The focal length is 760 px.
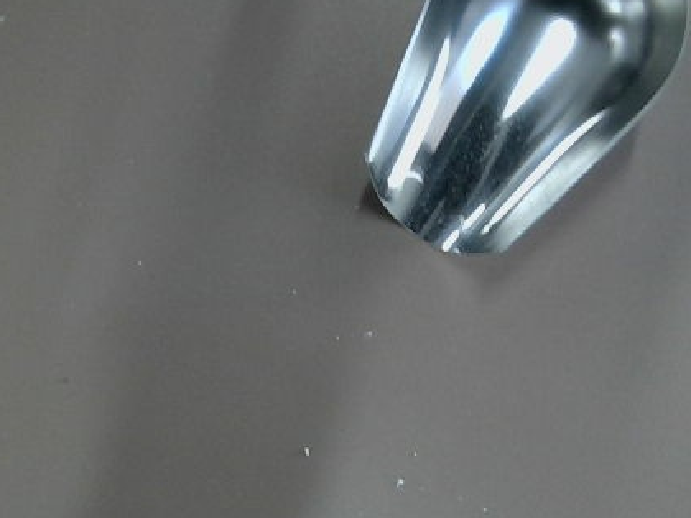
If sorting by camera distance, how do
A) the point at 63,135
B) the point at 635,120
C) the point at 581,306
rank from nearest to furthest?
the point at 635,120, the point at 581,306, the point at 63,135

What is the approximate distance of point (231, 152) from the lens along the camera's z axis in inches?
12.87

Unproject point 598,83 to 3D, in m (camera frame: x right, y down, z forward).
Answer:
(0.098, -0.069, 0.289)

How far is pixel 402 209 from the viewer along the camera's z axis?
0.307m

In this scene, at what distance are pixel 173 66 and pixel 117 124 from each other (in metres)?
0.034

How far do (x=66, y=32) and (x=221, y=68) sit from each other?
69mm

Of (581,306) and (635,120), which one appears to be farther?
(581,306)

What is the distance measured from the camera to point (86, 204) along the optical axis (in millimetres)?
331

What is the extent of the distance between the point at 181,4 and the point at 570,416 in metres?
0.240

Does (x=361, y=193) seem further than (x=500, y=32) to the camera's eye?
Yes

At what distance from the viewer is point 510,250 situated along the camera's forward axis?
0.315 meters

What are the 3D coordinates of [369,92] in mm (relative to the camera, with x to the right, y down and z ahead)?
(10, -71, 323)

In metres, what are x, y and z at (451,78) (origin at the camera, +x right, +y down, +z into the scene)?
(0.042, -0.071, 0.296)

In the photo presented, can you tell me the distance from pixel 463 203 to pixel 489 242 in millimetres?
19

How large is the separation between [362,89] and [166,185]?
0.303 feet

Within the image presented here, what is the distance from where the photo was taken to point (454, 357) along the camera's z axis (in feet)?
1.035

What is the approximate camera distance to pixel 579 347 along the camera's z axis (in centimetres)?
31.1

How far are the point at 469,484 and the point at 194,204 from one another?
0.164 metres

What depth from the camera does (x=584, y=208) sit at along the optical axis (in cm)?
31.4

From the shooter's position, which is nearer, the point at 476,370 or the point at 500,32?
the point at 500,32

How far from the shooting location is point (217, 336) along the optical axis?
0.324m

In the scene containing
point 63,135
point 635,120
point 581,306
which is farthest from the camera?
point 63,135

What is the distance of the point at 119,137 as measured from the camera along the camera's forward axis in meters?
0.331
